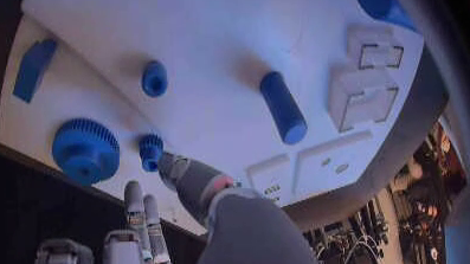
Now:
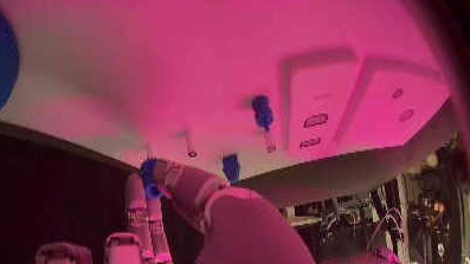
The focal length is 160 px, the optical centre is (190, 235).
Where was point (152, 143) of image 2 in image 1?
[174, 207]
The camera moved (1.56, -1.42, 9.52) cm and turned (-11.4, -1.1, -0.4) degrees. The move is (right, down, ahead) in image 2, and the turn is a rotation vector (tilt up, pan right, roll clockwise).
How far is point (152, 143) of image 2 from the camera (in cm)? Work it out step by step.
Same point in image 1: (174, 207)
Lens distortion: too large to triangulate
Depth ≈ 13.9 cm
